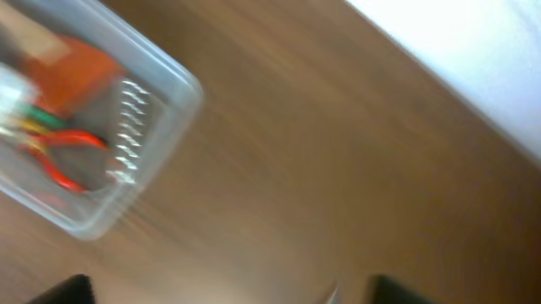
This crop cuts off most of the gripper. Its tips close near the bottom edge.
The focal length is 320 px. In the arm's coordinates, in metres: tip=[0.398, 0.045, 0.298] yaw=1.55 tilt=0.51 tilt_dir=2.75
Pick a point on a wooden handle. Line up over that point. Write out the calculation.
Wooden handle: at (36, 40)
Going straight down, the gripper lands at: (179, 211)
Gap right in the image ≈ -0.165 m
Gap up in the image ≈ 0.197 m
Image right, in the arm's axes = (cos(yaw), sin(yaw)) = (cos(1.55), sin(1.55)) = (0.021, 1.000)
Image up, in the arm's axes = (-sin(yaw), cos(yaw)) = (-1.000, 0.021)
Move = gap right × image right + gap up × image up = -0.165 × (0.021, 1.000) + 0.197 × (-1.000, 0.021) = (-0.200, -0.161) m
Goal = tip + move = (0.398, 0.045) + (-0.200, -0.161) = (0.198, -0.116) m
Length of the move = √((-0.200)² + (-0.161)²) = 0.257 m
Lined up before moving (within 0.02 m)? 0.257 ≥ 0.02, so no
